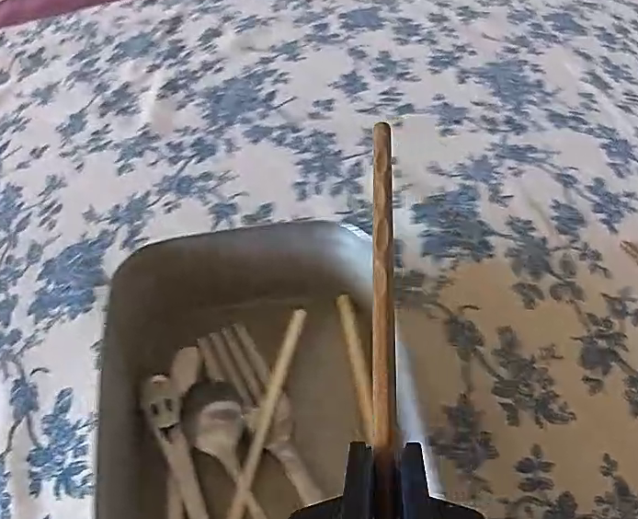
Input: Estimate the camera's range to the point at 172,234.
Output: 340 mm
Input: Depth of the blue floral cloth @ 20,136 from the viewer?
Output: 431 mm
Input: How far away does the brown wooden chopstick @ 383,283 sit from the point where this was shot?
Output: 152 mm
Input: What's the depth to the grey rectangular utensil tray @ 131,283?
Output: 252 mm
Input: Any idea how far the point at 438,493 is from the point at 13,419?
Output: 216 mm
